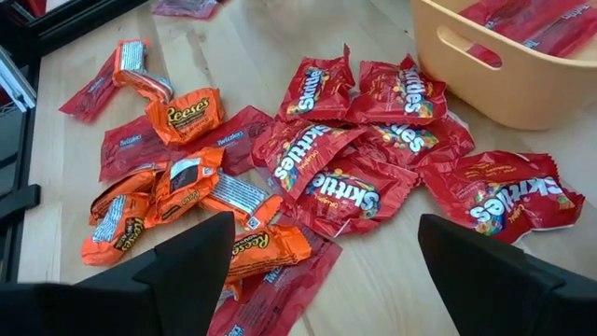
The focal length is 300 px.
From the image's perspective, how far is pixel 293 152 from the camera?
22.7cm

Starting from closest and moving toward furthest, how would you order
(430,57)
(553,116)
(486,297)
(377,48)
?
(486,297) → (553,116) → (430,57) → (377,48)

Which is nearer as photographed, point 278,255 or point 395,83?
point 278,255

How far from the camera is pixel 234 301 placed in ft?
0.68

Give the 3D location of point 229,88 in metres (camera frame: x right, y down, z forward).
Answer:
(-0.072, -0.085, 0.314)

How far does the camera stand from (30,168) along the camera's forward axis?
339 mm

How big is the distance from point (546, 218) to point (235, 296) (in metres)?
0.20

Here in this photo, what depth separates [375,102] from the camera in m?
0.24

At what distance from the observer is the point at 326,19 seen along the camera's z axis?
0.33 metres

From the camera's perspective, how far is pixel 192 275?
7.3 centimetres

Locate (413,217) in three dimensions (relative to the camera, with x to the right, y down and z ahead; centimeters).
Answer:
(7.8, 3.3, 20.7)

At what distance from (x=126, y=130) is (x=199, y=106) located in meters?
0.09

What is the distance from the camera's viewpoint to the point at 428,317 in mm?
178

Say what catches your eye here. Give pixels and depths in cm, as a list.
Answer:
- candy (328, 190): 21.3 cm
- orange bin (522, 75): 16.6 cm

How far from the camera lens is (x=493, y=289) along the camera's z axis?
0.07 metres

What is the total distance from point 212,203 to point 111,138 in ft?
0.54

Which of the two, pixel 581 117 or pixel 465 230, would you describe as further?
pixel 581 117

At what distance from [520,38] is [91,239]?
0.38 m
